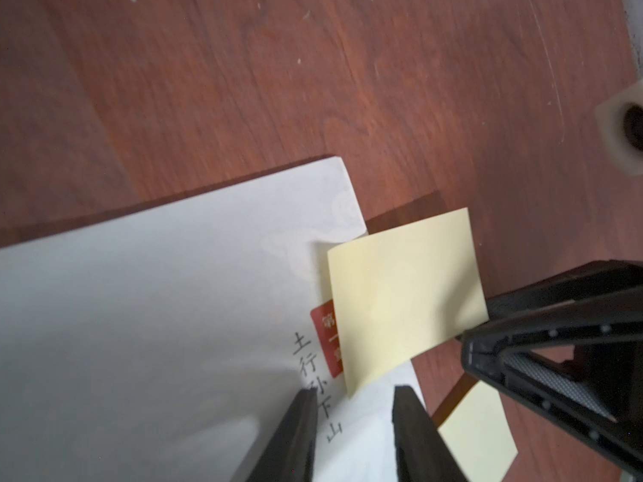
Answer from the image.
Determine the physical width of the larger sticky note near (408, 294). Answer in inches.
About 2.1 inches.

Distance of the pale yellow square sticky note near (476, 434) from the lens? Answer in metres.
About 0.147 metres.

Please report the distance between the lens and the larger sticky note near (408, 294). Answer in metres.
About 0.123 metres.

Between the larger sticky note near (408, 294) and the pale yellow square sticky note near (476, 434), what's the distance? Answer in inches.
About 3.4 inches.

